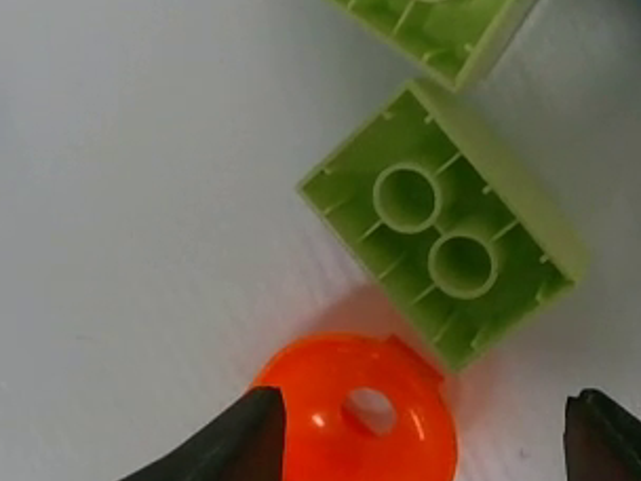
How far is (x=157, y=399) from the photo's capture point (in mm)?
216

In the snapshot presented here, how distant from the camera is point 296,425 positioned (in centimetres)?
18.1

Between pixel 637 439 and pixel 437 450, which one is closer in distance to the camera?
pixel 637 439

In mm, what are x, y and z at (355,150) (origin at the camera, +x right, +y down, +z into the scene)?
(7, -16, 152)

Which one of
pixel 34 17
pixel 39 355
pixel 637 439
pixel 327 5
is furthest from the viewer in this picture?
pixel 39 355

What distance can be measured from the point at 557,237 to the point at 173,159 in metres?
0.090

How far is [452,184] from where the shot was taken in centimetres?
14.9

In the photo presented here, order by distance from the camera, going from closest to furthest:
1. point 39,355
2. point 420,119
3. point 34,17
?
point 420,119, point 34,17, point 39,355

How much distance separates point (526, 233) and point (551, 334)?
0.110 feet

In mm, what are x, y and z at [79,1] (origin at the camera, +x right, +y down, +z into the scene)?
(-52, -52, 193)

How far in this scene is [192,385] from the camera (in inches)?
8.26

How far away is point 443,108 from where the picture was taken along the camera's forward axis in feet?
0.479

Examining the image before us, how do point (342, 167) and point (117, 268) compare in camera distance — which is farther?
point (117, 268)

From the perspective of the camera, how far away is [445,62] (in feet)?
0.463

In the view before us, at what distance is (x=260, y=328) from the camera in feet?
0.647

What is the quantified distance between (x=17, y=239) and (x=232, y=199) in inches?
2.48

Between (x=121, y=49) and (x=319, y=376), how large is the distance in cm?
8.4

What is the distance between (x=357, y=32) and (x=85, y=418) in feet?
0.416

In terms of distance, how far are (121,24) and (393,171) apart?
0.076 metres

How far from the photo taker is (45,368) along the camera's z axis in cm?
22.8

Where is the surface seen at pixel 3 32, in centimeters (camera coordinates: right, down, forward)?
(-7.1, -4.7, 20.3)

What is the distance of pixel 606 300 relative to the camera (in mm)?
162
